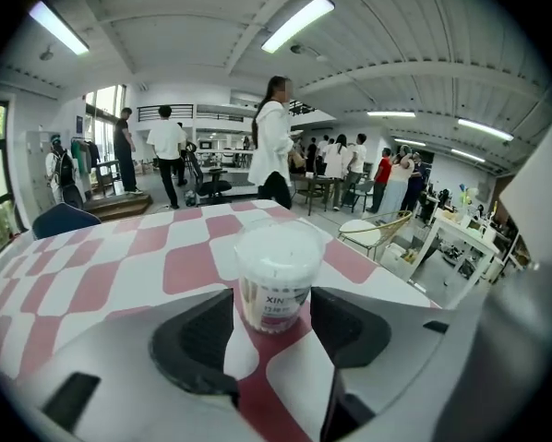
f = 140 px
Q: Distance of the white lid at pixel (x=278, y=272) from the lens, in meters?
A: 0.07 m
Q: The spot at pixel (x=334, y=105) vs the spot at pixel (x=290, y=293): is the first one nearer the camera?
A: no
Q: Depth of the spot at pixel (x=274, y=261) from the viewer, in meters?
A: 0.07 m
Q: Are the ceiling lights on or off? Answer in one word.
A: On
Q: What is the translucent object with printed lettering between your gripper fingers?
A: A plastic cup or tub
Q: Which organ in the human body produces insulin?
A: The pancreas
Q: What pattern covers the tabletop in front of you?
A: It has a pink and white checkered pattern.
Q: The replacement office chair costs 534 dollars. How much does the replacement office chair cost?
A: The replacement office chair costs 534 dollars.
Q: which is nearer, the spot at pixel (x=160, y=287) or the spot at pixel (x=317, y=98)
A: the spot at pixel (x=160, y=287)
